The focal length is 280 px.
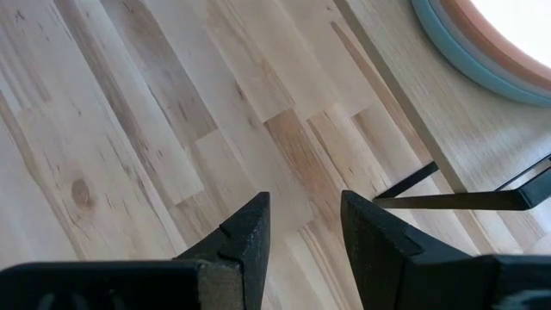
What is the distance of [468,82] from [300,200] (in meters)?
0.185

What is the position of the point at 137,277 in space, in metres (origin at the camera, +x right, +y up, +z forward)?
(-0.018, -0.015, 0.035)

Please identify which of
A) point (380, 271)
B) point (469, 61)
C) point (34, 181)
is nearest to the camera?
point (380, 271)

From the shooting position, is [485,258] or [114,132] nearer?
[485,258]

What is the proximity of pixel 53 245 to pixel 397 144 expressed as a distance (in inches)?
14.76

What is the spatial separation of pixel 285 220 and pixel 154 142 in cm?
16.3

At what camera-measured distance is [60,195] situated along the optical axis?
0.280m

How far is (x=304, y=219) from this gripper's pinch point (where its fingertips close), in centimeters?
19.5

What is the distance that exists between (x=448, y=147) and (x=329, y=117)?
0.163 metres

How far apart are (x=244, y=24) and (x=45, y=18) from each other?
8.69 inches

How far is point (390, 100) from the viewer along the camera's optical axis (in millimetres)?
328

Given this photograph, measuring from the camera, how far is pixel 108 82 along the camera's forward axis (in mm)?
303

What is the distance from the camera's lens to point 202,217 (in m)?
0.289

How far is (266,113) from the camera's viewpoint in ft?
1.026

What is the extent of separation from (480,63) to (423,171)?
18.7 centimetres

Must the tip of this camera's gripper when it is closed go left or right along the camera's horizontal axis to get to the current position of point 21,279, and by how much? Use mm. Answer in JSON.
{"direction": "left", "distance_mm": 43}

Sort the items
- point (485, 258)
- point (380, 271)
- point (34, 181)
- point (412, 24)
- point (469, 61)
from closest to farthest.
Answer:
point (485, 258)
point (380, 271)
point (469, 61)
point (412, 24)
point (34, 181)

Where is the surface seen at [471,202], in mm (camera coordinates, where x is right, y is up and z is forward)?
(112, -28, 162)

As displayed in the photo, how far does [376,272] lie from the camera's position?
0.244 feet

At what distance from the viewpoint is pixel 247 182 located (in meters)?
0.299

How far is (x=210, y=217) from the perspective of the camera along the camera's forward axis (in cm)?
28.9

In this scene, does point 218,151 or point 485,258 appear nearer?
point 485,258

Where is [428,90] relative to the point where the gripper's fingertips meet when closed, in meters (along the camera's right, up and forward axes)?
(0.080, 0.059, 0.063)

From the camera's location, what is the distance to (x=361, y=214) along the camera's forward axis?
0.083 metres

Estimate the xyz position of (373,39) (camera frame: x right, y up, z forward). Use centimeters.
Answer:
(5.8, 7.3, 17.5)

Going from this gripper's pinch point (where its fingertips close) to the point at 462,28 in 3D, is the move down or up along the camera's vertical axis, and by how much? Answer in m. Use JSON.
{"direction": "up", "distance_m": 0.085}
